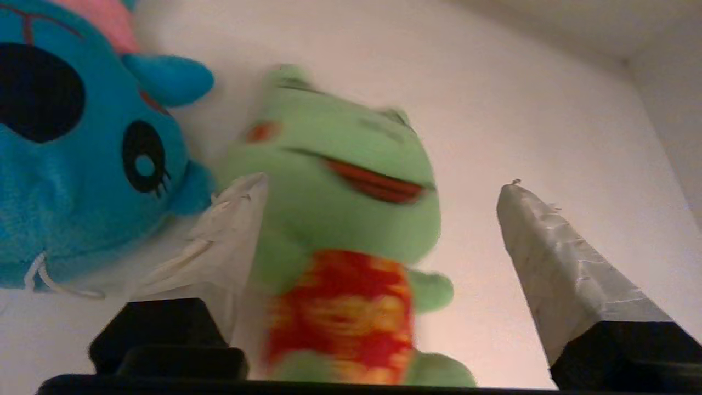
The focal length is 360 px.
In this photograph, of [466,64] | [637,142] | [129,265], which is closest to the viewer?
[129,265]

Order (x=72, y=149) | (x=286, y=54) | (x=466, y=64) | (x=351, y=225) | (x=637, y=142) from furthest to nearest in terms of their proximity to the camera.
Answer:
(x=637, y=142) > (x=466, y=64) > (x=286, y=54) > (x=351, y=225) > (x=72, y=149)

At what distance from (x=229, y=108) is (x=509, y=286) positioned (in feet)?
0.876

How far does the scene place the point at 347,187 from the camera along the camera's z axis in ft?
0.845

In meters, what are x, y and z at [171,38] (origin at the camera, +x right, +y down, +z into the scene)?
(-0.140, -0.128, 0.274)

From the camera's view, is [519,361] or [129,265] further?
[519,361]

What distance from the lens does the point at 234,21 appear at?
12.00 inches

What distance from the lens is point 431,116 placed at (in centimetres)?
34.9

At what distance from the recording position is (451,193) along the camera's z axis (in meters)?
0.316

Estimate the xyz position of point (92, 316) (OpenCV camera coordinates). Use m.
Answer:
(-0.141, 0.062, 0.192)

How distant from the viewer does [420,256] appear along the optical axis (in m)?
0.275

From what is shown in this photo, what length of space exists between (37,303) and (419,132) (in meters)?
0.296

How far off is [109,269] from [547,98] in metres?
0.485

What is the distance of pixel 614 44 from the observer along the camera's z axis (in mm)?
559

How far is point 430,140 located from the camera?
333 mm

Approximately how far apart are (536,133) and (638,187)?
0.164 metres

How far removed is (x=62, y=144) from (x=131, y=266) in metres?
0.087

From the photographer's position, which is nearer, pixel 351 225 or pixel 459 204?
pixel 351 225

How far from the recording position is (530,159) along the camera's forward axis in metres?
0.379

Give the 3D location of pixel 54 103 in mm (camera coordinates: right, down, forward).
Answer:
(-125, -42, 148)

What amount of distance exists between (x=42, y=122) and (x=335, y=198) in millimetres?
161

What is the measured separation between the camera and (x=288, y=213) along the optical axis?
239mm
